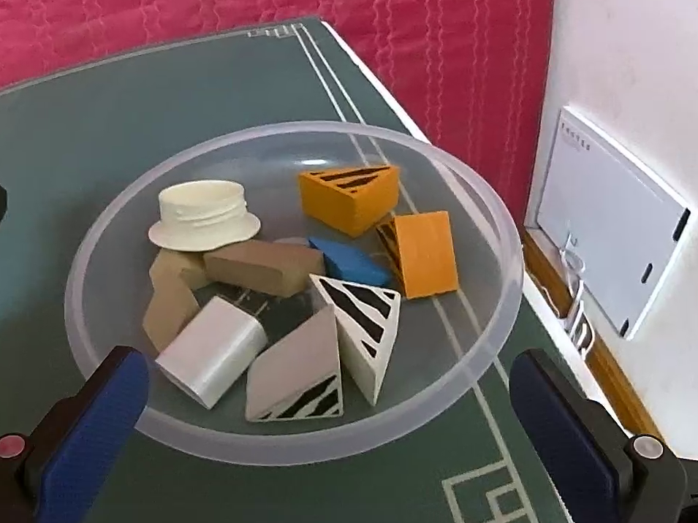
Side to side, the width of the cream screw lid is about 5.2 centimeters.
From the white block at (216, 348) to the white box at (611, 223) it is 85.1 centimeters.
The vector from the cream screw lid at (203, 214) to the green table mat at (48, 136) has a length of 33.0 centimeters.
